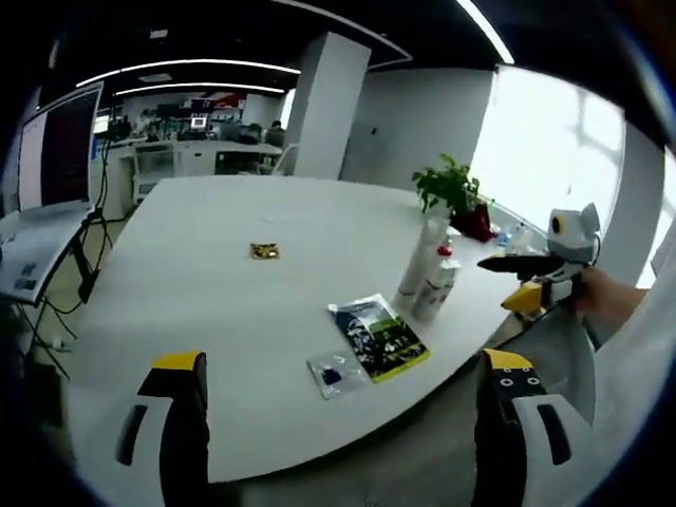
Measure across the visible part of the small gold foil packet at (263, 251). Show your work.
True size ~ 6.4 cm
Endpoints: (250, 251), (278, 251)
Apparent size = 278 - 250 = 28 px
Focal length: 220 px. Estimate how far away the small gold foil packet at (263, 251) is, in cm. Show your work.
Distance from the camera = focal length * true size / apparent size = 220 * 6.4 / 28 = 50.3 cm
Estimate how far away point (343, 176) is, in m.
3.945
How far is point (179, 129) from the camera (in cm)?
331.4
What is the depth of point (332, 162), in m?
3.086
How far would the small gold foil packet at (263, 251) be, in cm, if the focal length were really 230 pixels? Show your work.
Distance from the camera = focal length * true size / apparent size = 230 * 6.4 / 28 = 52.6 cm
